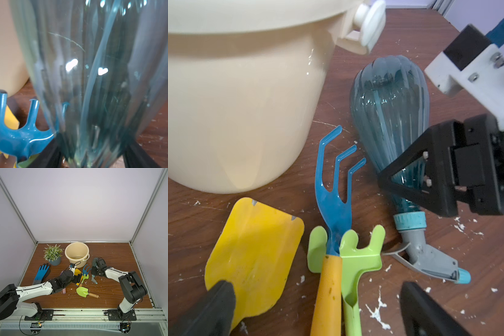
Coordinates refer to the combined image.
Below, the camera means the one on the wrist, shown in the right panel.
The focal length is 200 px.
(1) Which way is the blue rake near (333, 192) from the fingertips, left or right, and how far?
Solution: 2.0 cm to the right
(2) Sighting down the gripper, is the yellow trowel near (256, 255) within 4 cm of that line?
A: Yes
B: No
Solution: B
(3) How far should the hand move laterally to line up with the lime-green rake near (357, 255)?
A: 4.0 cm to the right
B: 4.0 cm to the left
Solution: A
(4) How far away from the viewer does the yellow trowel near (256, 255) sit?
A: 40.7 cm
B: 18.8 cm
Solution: B
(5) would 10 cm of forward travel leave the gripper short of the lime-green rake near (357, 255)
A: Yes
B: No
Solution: B
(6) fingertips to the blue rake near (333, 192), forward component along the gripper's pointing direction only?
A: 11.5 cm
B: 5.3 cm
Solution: A
